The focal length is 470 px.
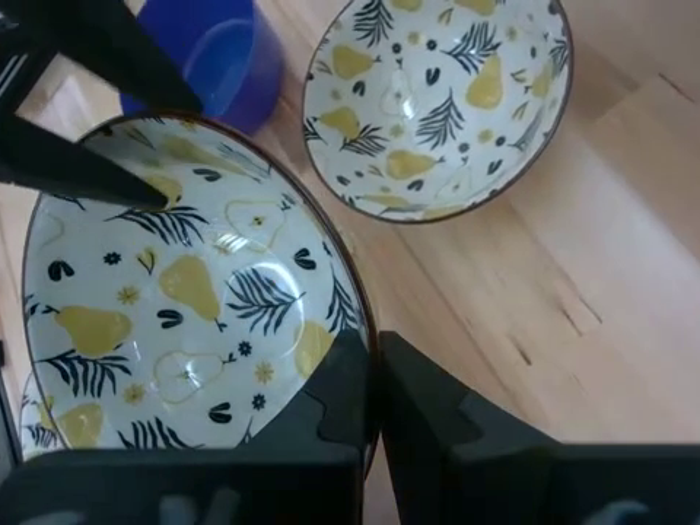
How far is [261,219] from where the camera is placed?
0.447 ft

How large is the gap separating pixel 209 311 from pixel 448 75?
0.175 meters

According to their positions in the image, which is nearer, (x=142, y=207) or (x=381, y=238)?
(x=142, y=207)

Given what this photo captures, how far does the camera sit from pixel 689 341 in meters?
0.201

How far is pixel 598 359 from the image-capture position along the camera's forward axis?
0.215 m

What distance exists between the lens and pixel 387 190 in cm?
23.8

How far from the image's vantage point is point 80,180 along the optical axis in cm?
12.1

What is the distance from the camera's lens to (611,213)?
0.219 metres

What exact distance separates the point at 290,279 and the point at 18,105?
1.574ft

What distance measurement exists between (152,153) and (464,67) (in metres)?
0.172

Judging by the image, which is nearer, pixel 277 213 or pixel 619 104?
pixel 277 213

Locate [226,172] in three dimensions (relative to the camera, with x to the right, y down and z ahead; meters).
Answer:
(-0.035, -0.025, 0.131)

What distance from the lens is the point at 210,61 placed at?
34.0 cm

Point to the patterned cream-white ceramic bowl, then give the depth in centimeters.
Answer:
(184, 315), 15.3 centimeters

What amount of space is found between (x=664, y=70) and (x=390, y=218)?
0.453 feet

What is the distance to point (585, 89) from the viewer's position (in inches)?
9.02

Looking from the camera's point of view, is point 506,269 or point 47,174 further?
point 506,269

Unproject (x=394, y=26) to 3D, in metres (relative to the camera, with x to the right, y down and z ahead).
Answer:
(0.022, -0.116, 0.235)

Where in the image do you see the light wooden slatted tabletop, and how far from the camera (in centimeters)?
[673,263], 20.7 centimeters
